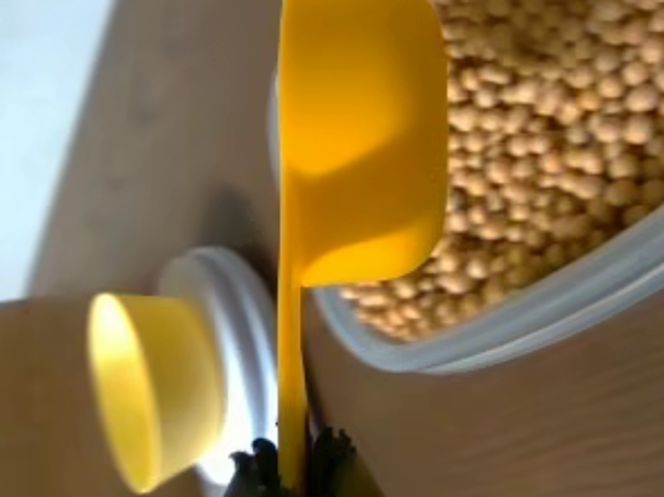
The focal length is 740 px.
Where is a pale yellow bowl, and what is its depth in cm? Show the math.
Location: (147, 339)
Endpoints: (140, 296), (175, 473)
Apparent size = sqrt((175 - 140)^2 + (473 - 296)^2) = 180 px
Physical size ≈ 10.0 cm
Distance = focal length * physical size / apparent size = 740 * 10.0 / 180 = 41.1 cm
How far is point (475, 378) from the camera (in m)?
0.293
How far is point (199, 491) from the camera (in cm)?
58.4
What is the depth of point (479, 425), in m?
0.294
